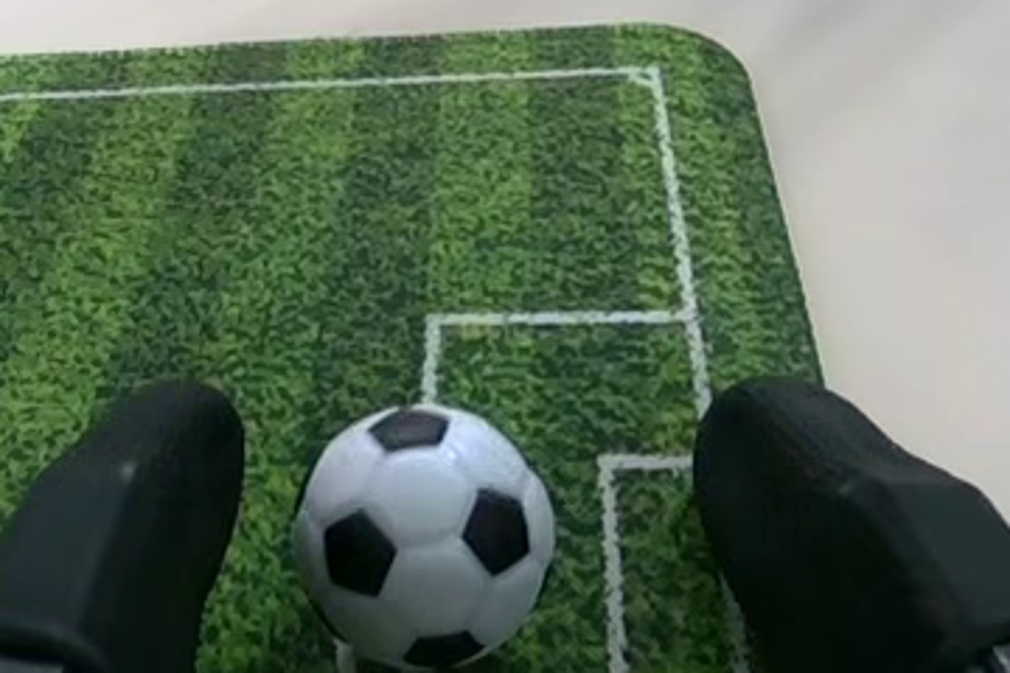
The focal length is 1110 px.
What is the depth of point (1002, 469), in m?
0.113
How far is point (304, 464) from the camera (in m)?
0.123
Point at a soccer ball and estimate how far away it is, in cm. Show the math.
Position in the image: (427, 514)
Opposite edges: (382, 660), (465, 412)
Apparent span = √((465 − 382)² + (660 − 412)²) = 262 px
True span ≈ 2.3 cm
Distance = focal length × true span / apparent span = 1110 × 2.3 / 262 = 9.7 cm
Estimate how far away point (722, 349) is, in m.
0.127
